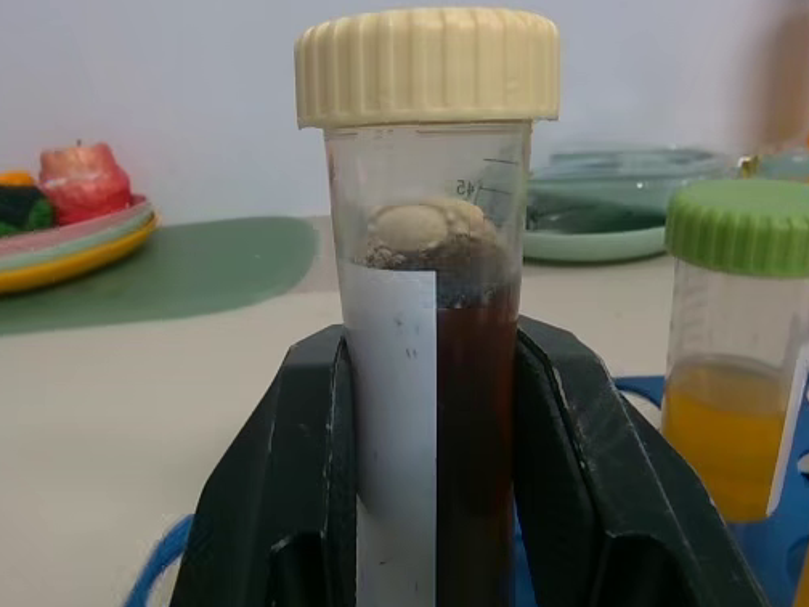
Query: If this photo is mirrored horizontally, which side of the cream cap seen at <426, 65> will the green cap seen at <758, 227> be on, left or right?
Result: Left.
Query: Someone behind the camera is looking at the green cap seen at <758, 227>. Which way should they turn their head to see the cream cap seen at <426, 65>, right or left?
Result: Left.
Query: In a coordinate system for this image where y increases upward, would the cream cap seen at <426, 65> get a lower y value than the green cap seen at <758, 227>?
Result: No.
